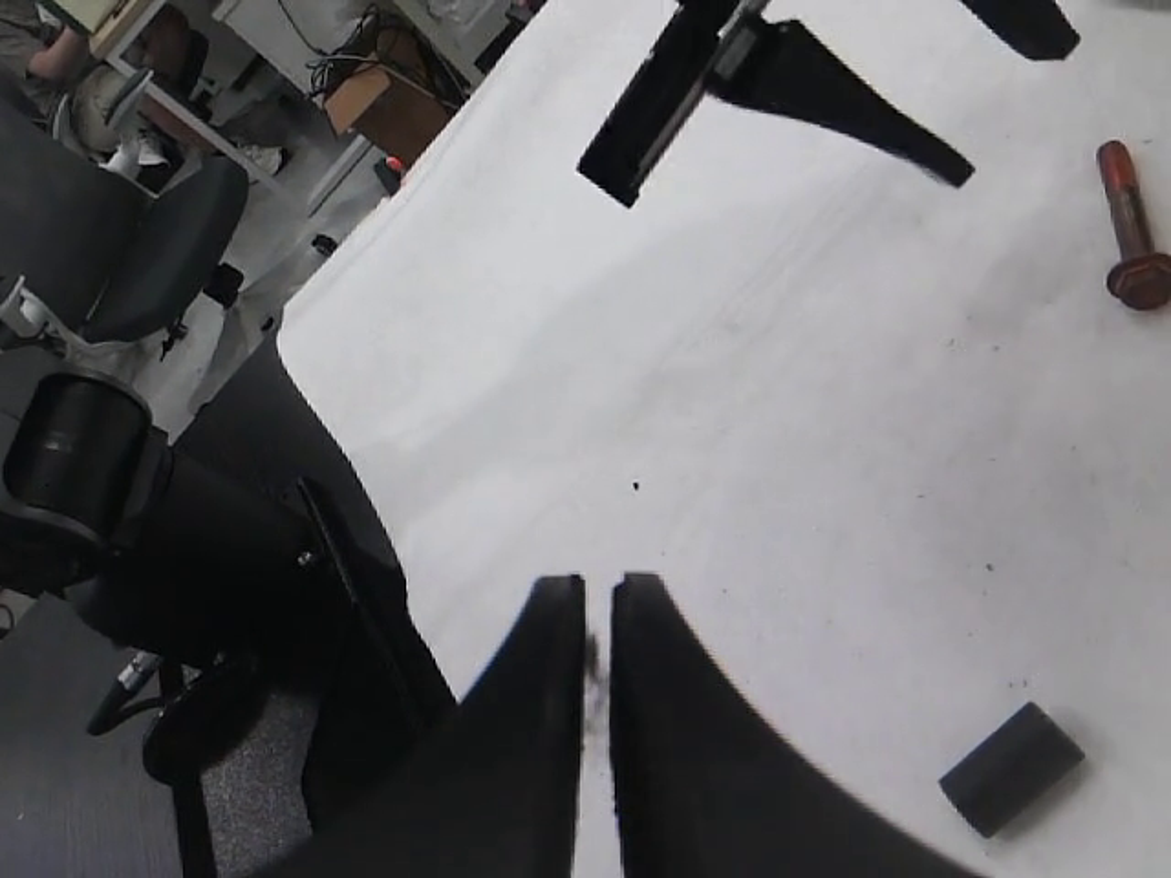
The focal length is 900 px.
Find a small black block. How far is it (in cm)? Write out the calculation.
Position in the image: (1012, 770)
Edges: (961, 812), (1059, 728)
Size in the image = √((1059 - 961)² + (812 - 728)²) = 129 px
Actual size ≈ 3.4 cm
Depth = focal length · actual size / size in the image = 900 · 3.4 / 129 = 23.7 cm
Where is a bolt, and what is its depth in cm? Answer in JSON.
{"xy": [1129, 225], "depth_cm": 29.4}
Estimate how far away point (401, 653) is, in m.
0.420
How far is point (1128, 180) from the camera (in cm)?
30.4
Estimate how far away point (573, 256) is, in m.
0.501
